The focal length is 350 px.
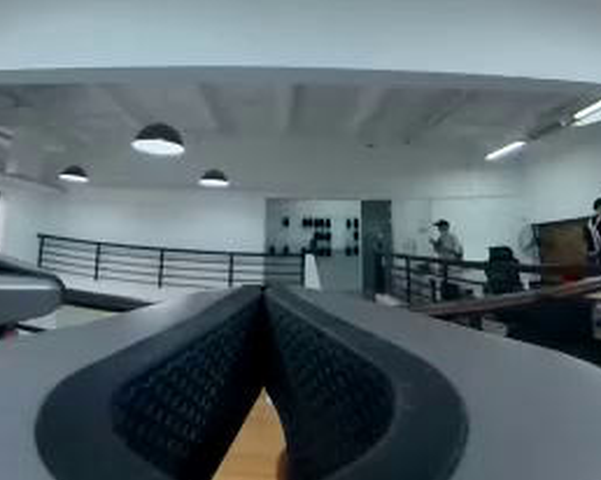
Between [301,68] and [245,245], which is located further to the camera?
[245,245]

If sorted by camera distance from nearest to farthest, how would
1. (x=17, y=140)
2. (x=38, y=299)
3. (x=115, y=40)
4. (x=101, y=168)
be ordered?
(x=38, y=299) → (x=115, y=40) → (x=17, y=140) → (x=101, y=168)

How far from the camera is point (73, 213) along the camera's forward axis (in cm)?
707.5

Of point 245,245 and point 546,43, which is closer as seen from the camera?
point 546,43

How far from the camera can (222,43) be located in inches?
63.23

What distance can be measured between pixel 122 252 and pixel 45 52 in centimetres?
628.7

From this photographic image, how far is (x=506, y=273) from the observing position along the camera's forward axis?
13.194 ft

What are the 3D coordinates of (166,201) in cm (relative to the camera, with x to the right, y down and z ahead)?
(-283.7, -71.2, 727.4)

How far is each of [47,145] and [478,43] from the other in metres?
5.942

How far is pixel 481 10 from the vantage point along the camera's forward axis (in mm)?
1716

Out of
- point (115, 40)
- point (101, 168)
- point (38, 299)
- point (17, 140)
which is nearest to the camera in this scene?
point (38, 299)

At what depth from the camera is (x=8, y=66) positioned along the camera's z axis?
59.59 inches

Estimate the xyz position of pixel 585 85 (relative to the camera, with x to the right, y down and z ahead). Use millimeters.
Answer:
(1871, -829, 1802)

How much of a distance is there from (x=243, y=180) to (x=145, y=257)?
8.693 ft

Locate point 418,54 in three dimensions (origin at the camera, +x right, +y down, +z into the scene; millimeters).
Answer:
(664, -955, 1679)

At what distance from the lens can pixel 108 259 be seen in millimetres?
7212

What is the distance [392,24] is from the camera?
5.487ft

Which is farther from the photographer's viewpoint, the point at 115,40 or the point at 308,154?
the point at 308,154

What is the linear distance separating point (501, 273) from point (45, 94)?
6.906 m

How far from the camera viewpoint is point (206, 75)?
5.556ft

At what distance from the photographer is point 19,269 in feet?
0.733

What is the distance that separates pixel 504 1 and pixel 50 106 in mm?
6522

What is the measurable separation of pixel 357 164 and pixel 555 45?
18.705 feet
